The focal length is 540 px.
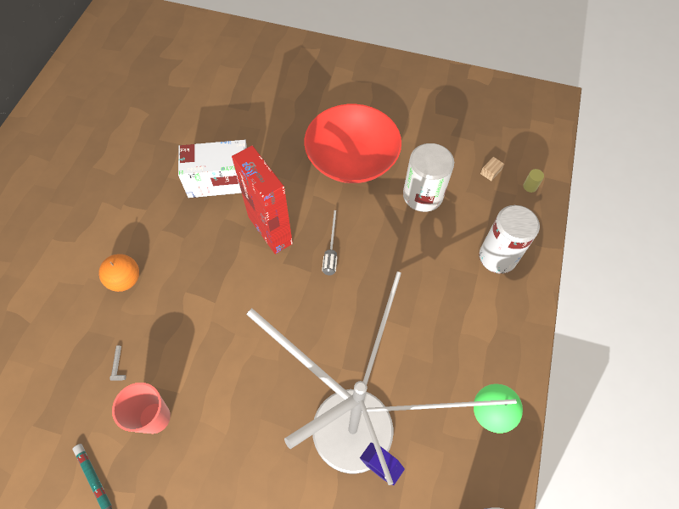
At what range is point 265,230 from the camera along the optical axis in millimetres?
899

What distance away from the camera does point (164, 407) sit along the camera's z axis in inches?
30.19

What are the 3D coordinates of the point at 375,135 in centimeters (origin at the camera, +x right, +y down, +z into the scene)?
(6.9, -22.9, 104.3)

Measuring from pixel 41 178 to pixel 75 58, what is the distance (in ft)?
1.002

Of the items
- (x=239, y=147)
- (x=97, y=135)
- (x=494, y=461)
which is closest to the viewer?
(x=494, y=461)

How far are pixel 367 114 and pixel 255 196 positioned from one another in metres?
0.336

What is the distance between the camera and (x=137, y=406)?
79.9 centimetres

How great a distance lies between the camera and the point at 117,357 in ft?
2.789

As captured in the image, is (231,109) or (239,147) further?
(231,109)

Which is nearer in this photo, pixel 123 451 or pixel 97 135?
pixel 123 451

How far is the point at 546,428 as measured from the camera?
1.498 metres

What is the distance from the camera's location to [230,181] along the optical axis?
96.3cm

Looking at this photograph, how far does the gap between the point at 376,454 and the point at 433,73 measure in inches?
33.01

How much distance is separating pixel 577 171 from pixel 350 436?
1475mm

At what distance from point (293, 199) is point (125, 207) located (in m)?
0.304

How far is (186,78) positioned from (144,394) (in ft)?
2.174

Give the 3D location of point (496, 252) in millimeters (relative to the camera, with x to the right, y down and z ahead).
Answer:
(253, -3, 872)

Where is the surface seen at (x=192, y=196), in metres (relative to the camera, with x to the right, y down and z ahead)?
(-0.268, -0.106, 0.989)

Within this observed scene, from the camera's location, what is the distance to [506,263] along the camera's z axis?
889 mm

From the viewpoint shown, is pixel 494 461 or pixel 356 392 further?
pixel 494 461

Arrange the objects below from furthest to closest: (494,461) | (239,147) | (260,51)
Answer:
(260,51)
(239,147)
(494,461)

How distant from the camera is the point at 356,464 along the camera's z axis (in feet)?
2.543

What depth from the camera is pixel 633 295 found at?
1680 millimetres
